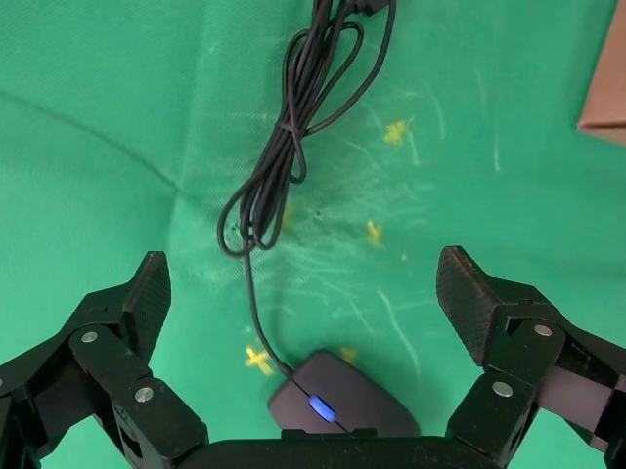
Q: Need depth of the surface at (322, 201) from the camera. Use cm.
A: About 23.8cm
Q: I'm trying to figure out if the surface at (617, 288) or the surface at (137, 362) is closer to the camera. Which?
A: The surface at (137, 362)
Q: Camera-to-surface at (188, 442) range? Use cm.
A: About 6.9cm
